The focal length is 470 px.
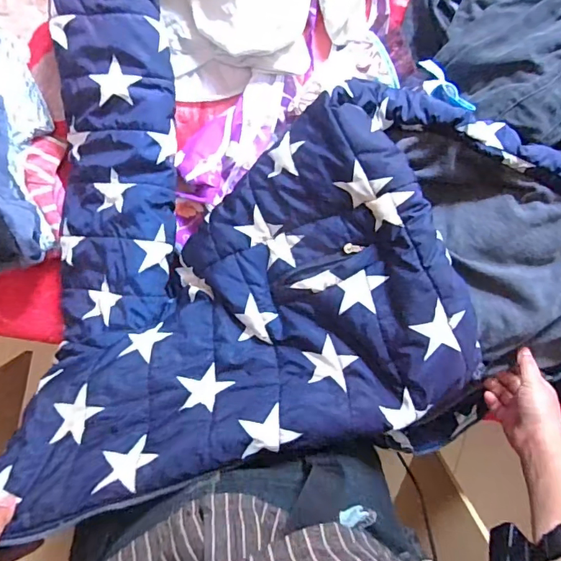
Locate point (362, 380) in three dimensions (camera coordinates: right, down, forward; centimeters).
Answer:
(8.6, 10.0, 48.1)

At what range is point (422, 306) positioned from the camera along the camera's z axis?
0.45 m

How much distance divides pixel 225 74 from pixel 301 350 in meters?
0.38

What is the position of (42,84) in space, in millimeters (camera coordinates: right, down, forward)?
(-313, -263, 639)

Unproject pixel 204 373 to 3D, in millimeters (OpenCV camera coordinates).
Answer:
(-78, 97, 522)

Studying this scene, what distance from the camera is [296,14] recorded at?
1.858 ft

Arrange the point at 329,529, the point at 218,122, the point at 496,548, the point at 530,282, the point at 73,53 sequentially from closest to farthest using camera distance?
1. the point at 329,529
2. the point at 496,548
3. the point at 530,282
4. the point at 73,53
5. the point at 218,122

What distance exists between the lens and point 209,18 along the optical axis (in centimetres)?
58.4

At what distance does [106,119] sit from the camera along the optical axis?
0.57 m

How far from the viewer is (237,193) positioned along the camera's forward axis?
544 mm

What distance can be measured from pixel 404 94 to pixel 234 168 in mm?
245

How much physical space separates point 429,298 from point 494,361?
163 mm

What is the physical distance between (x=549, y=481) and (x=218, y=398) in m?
0.33

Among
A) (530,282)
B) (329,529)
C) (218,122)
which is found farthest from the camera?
(218,122)

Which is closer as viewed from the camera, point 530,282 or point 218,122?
point 530,282

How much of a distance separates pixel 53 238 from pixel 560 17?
2.205 feet

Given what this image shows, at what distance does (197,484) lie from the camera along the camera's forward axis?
46.6 centimetres

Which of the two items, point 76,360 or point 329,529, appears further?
point 76,360

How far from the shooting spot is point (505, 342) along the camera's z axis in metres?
0.51

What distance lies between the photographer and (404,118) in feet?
1.67

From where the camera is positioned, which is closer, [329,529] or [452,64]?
[329,529]

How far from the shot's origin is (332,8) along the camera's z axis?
58.7 cm

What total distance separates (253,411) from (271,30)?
1.474 feet
